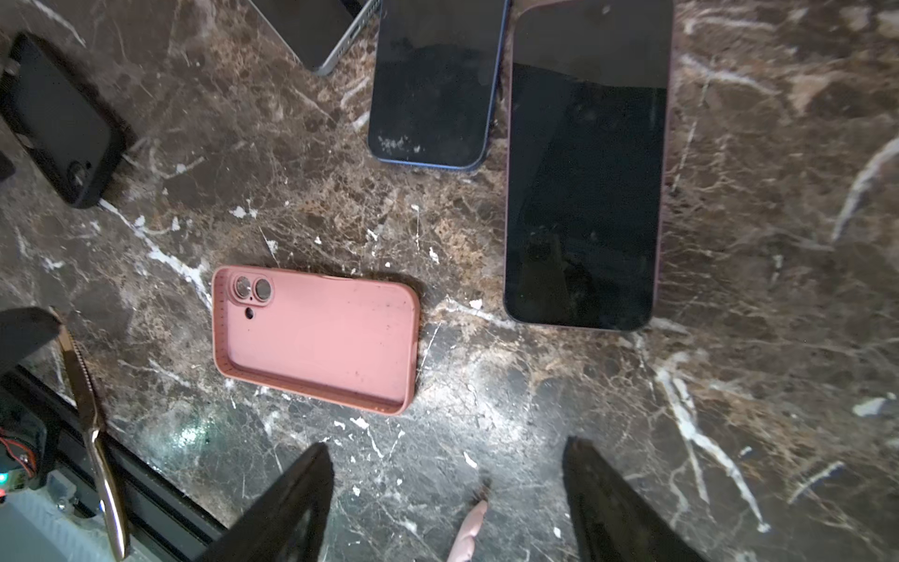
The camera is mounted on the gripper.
What depth does the camera see the black case at (92, 151) at in millimetres? Digits only.
250
Where does the grey-edged phone at (316, 26) sit laterally compared with the fingertips in millimetres? Digits only. Use signs: + is left.
+76
How far away along the pointing direction is the grey-edged phone at (316, 26) from the gripper fingertips in millimetres? Digits only.
169
Does pointing the jaws straight at the grey-edged phone at (316, 26) require an upward or a downward shift in the gripper camera image?
up
Determine the lateral and vertical displacement of the end effector required to align it with the black case at (92, 151) in the tool frame. Report lengths in millimetres. Digits only. Count left and down as positive.
(+282, -60)
